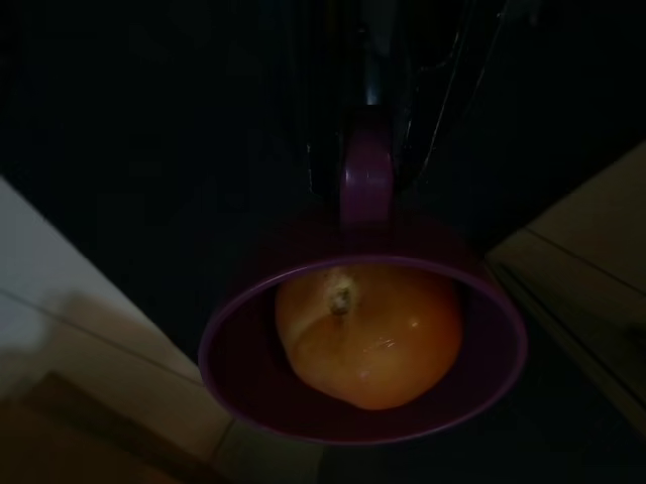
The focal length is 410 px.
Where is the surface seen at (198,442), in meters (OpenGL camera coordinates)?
(-0.271, -0.450, -0.895)

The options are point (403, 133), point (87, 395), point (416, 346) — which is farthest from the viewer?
point (87, 395)

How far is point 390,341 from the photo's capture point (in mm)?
109

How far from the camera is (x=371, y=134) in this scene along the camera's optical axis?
0.258 ft

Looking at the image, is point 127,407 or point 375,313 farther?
point 127,407

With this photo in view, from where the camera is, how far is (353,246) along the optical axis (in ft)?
0.26

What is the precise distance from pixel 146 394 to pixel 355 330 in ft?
3.08

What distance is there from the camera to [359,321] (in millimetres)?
112

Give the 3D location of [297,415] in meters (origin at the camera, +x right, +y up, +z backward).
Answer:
(-0.008, -0.058, -0.133)

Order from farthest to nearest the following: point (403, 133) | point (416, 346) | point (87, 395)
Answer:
point (87, 395) > point (416, 346) > point (403, 133)

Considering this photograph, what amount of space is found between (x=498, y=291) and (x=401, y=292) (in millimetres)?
29

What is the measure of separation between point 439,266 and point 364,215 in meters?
0.02

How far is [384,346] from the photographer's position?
109mm

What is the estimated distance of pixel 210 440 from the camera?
89.7 centimetres

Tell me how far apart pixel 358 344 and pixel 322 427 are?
0.04 meters

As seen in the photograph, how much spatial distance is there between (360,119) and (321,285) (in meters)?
0.05

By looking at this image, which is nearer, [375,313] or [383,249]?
[383,249]

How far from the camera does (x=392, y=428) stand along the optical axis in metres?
0.13

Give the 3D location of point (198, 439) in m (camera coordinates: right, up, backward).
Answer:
(-0.271, -0.444, -0.896)

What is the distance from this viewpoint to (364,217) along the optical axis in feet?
0.27

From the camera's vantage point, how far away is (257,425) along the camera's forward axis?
0.13 meters

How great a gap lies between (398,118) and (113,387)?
1.01 meters
